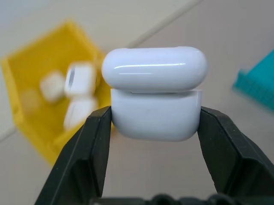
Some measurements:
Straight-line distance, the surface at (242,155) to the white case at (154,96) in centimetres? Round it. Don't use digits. five centimetres
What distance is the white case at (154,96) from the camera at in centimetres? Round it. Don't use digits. nine centimetres
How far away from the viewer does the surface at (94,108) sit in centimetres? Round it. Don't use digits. twenty-two centimetres
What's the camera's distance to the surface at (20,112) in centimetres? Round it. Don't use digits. seventeen centimetres
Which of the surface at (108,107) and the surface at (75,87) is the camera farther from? the surface at (75,87)
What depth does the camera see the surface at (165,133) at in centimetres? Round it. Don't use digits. nine centimetres
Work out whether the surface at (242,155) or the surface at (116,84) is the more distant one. the surface at (116,84)
